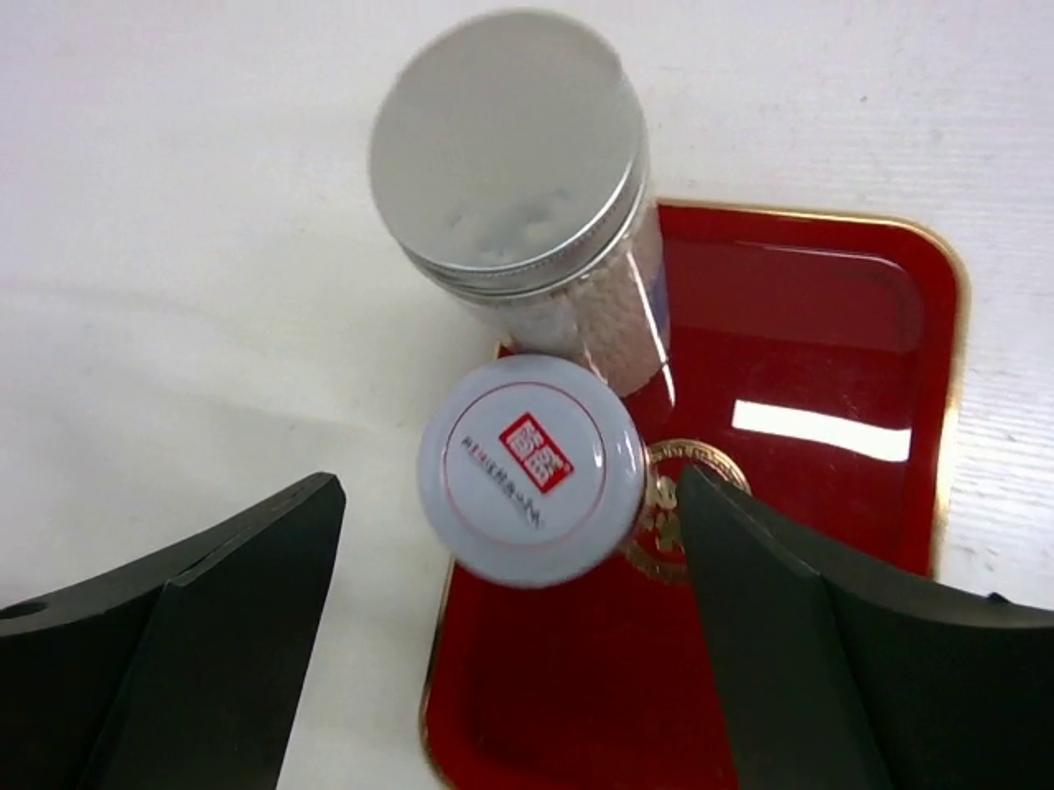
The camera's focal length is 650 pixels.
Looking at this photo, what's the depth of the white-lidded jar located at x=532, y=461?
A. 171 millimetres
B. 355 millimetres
A
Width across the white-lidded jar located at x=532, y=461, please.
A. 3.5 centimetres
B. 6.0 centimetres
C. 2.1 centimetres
B
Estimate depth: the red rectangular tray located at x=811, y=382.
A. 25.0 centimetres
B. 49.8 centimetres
A
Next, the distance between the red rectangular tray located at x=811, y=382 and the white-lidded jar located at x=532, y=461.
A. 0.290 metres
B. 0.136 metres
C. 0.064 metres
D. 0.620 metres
B
